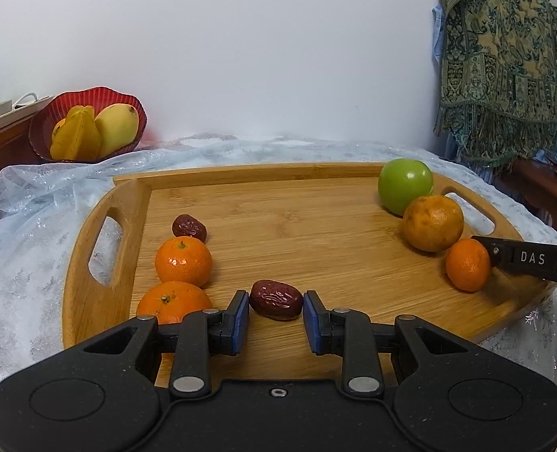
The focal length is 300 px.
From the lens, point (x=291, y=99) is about 0.621 m away.
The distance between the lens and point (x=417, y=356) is 0.069 m.
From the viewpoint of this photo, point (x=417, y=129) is 0.717 m away.
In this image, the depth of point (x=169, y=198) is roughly 0.287 m.
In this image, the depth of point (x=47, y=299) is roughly 0.168 m.
